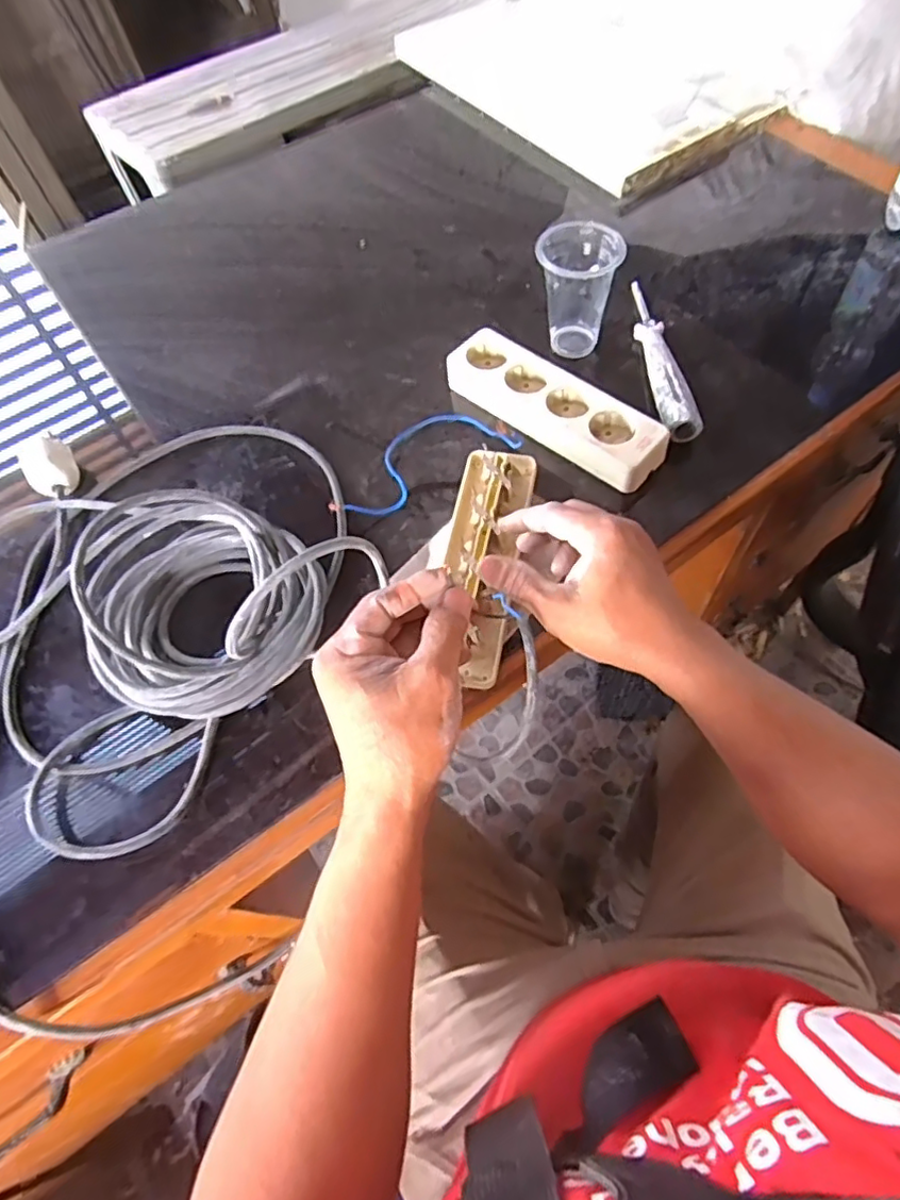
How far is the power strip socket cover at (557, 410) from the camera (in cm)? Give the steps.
Opposite edges: (451, 351), (657, 468)
Actual size parallel to the image plane ~ 20.1 cm
Apparent size = sqrt((657 - 451)**2 + (468 - 351)**2) = 237 px
Focal length ~ 640 px
Depth = focal length * actual size / apparent size = 640 * 20.1 / 237 = 54.3 cm
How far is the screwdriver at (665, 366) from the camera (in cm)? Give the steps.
Opposite edges: (631, 284), (690, 441)
Actual size parallel to the image plane ~ 15.2 cm
Apparent size = sqrt((690 - 631)**2 + (441 - 284)**2) = 168 px
Depth = focal length * actual size / apparent size = 640 * 15.2 / 168 = 57.9 cm
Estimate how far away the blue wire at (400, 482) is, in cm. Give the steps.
Opposite edges: (346, 512), (504, 431)
Actual size parallel to the image plane ~ 14.7 cm
Apparent size = sqrt((504 - 346)**2 + (512 - 431)**2) = 178 px
Depth = focal length * actual size / apparent size = 640 * 14.7 / 178 = 52.9 cm
